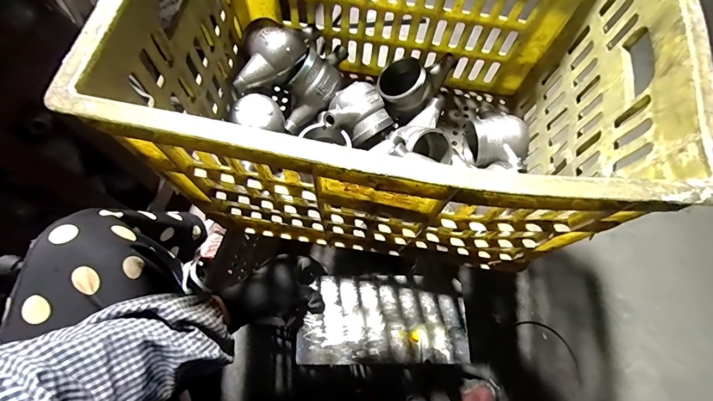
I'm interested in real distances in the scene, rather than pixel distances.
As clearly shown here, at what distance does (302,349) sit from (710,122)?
48.3 centimetres

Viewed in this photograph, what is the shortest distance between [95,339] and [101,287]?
0.234 ft

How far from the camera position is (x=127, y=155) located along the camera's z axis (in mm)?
550

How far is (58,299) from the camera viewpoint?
324mm

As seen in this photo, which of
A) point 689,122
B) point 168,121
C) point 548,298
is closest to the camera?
point 168,121

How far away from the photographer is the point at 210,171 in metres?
0.344

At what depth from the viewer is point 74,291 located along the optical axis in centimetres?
33.2

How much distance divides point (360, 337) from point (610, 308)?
650 millimetres

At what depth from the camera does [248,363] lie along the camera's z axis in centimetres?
71.4

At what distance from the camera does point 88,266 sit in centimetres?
33.7

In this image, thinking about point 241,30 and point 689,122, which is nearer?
point 689,122

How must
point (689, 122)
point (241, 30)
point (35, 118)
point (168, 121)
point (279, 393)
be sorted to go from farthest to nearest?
point (279, 393) → point (241, 30) → point (35, 118) → point (689, 122) → point (168, 121)

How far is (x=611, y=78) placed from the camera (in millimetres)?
405

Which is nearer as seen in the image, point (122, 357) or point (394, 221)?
point (122, 357)

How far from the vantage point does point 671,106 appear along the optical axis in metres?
0.308

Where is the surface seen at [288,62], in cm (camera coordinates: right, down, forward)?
(-10.1, -20.5, 52.4)

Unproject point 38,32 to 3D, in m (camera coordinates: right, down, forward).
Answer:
(-0.380, -0.201, 0.418)

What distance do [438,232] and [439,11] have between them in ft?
1.112

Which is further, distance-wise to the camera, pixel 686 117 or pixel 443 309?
pixel 443 309

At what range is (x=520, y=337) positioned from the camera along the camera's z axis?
764mm

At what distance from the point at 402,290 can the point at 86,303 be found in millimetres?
376

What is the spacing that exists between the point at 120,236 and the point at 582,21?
0.623 meters

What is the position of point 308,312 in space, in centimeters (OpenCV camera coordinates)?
(-6.8, 15.9, 50.0)
